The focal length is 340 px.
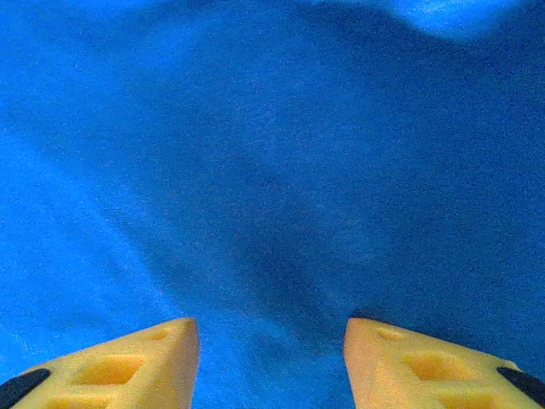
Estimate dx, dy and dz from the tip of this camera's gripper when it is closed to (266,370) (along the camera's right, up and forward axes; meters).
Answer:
(-0.002, -0.016, 0.012)

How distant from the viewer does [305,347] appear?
0.323 ft

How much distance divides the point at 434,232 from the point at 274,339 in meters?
0.056

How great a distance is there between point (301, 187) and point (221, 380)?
73 millimetres

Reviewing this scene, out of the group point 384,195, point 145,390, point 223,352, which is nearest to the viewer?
point 145,390

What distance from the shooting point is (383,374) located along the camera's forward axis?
0.068 metres

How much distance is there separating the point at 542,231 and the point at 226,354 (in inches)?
3.64

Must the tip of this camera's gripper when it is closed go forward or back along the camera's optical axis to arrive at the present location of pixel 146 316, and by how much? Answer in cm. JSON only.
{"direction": "forward", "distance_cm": 2.2}

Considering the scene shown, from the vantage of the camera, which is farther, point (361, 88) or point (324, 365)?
point (324, 365)

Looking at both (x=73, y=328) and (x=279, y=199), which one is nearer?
(x=279, y=199)

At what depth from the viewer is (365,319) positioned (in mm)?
87

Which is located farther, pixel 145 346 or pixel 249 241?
pixel 249 241

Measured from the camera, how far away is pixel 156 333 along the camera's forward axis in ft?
0.263

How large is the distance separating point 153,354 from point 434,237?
67 mm

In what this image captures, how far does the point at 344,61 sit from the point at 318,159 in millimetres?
23

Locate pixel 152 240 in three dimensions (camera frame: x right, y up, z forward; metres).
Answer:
(-0.038, -0.010, 0.106)

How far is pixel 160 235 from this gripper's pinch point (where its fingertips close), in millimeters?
46

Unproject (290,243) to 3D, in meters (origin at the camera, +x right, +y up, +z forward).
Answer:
(0.005, -0.010, 0.091)

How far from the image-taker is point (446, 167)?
7.3 cm

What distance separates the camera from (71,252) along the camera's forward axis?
0.391 feet

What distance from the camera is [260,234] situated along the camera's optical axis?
0.093 meters

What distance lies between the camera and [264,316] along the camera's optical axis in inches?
3.93

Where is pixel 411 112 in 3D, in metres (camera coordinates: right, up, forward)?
(0.030, 0.021, 0.073)

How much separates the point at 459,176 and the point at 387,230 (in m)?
0.020

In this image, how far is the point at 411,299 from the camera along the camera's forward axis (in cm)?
8.3

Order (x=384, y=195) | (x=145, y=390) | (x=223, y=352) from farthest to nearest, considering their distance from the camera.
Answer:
(x=223, y=352)
(x=384, y=195)
(x=145, y=390)

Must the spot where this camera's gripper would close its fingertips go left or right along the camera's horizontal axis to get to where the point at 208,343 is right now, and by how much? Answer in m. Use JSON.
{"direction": "left", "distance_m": 0.022}
